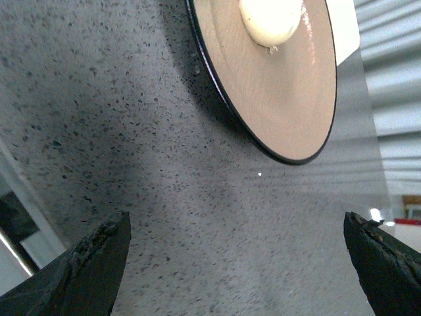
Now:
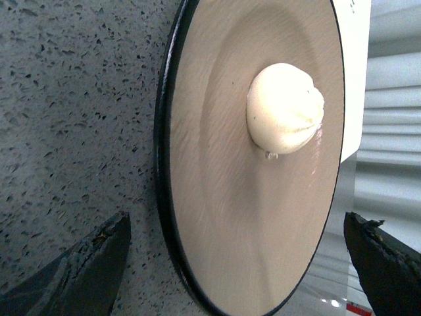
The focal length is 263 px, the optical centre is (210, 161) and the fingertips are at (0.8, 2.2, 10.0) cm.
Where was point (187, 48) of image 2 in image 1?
out of view
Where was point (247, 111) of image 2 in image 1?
[242, 15]
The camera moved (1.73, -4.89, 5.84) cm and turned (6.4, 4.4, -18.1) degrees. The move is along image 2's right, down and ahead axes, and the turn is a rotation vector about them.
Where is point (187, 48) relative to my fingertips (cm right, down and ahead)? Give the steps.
Same point in image 1: out of view, so can't triangulate
Depth ≈ 8.9 cm
Right of the camera = (x − centre x) × depth / focal length = (187 − 210) × 8.9 / 263 = -0.8 cm
Down from the camera = (y − centre y) × depth / focal length = (48 − 161) × 8.9 / 263 = -3.8 cm
From the fingertips = (right, down, depth) − fingertips = (-0.8, -3.8, 8.9) − (0.8, 2.2, 10.0) = (-1.6, -6.0, -1.1) cm
Is that point where the fingertips would close? no
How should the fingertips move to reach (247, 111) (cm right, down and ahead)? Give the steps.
Same point in image 1: (242, 15)
Lens distortion: small
Without the rotation = (242, 15) rotated by (-6.4, -4.4, 18.1) degrees = (257, 65)
Parallax in y = 65 − 111 = -46 px
Pixels from centre = 65 − 161 = -96 px
Depth = (focal length × move down − pixels from centre × move ahead) / parallax = (263 × (-4.89) − (-96) × 5.84) / (-46) = (-1286.07 − (-560.64)) / (-46) = -725.43 / (-46) = 15.8 cm
Right of the camera = (x − centre x) × depth / focal length = (247 − 210) × 15.8 / 263 = 2.2 cm
Down from the camera = (y − centre y) × depth / focal length = (111 − 161) × 15.8 / 263 = -3.0 cm
From the fingertips = (right, down, depth) − fingertips = (2.2, -3.0, 15.8) − (0.8, 2.2, 10.0) = (1.4, -5.2, 5.8) cm
Is that point where the fingertips would close? no
